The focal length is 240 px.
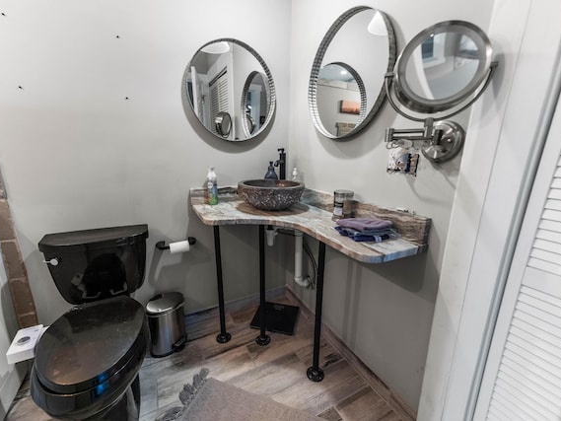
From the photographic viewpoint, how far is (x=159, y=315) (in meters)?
1.38

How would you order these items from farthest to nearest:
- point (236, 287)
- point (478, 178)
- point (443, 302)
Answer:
1. point (236, 287)
2. point (443, 302)
3. point (478, 178)

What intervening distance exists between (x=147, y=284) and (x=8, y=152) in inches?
37.7

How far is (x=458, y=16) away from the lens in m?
0.78

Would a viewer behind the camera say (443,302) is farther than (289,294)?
No

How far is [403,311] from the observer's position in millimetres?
1089

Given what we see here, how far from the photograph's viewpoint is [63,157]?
1.21 meters

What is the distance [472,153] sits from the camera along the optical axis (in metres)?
0.76

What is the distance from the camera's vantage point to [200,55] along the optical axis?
1381 mm

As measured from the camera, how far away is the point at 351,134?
120cm

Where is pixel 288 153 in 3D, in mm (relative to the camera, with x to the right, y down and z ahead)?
(55, -419, 1785)

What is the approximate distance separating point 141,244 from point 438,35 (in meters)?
1.46

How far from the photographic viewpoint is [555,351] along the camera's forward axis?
2.17 ft

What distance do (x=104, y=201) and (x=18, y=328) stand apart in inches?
31.2

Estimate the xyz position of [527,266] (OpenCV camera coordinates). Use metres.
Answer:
(0.70, 0.16, 0.70)

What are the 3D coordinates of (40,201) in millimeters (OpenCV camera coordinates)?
(-1221, -45, 1213)

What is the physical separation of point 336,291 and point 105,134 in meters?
1.57

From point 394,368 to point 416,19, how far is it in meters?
1.46

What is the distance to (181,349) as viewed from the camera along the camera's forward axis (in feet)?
4.87

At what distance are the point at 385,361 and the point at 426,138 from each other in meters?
1.05

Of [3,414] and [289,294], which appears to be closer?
[3,414]

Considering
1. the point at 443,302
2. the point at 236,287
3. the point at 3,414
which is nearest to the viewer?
the point at 443,302

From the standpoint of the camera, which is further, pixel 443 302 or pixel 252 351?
pixel 252 351
